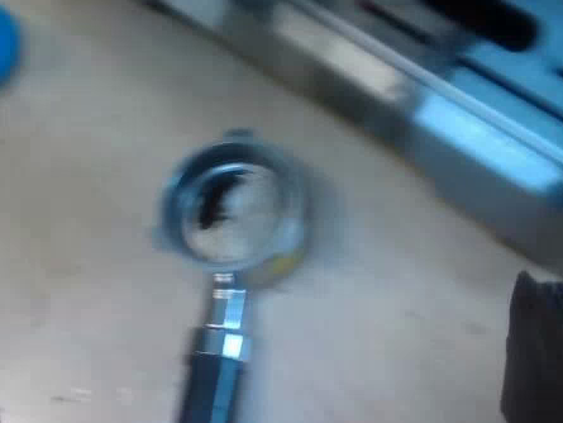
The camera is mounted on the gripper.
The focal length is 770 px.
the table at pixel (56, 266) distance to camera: 35 cm.
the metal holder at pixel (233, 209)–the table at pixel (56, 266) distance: 9 cm.
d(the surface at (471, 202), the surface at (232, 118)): 12 cm.
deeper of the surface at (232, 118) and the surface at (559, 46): The surface at (232, 118).
